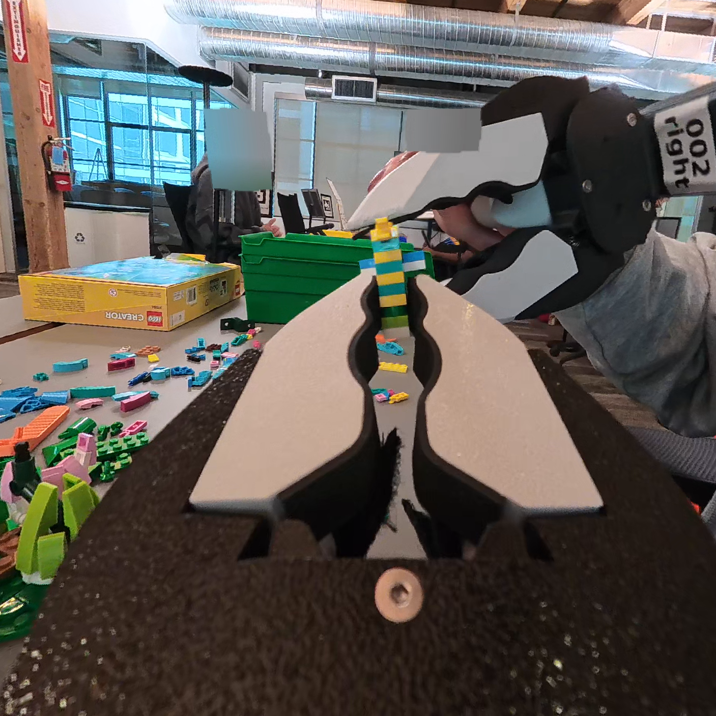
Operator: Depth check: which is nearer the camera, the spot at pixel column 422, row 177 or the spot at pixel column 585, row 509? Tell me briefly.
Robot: Closer: the spot at pixel column 585, row 509
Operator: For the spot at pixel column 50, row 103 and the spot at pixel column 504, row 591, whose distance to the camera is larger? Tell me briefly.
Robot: The spot at pixel column 50, row 103, I'd say.
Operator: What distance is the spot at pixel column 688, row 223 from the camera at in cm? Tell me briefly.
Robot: About 266.5 cm from the camera.
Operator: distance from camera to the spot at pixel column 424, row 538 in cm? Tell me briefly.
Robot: Looks like 23.6 cm.
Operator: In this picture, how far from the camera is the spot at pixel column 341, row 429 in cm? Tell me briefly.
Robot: Roughly 7.8 cm from the viewpoint.
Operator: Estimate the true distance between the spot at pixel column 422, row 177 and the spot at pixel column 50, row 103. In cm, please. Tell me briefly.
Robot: approx 408.6 cm
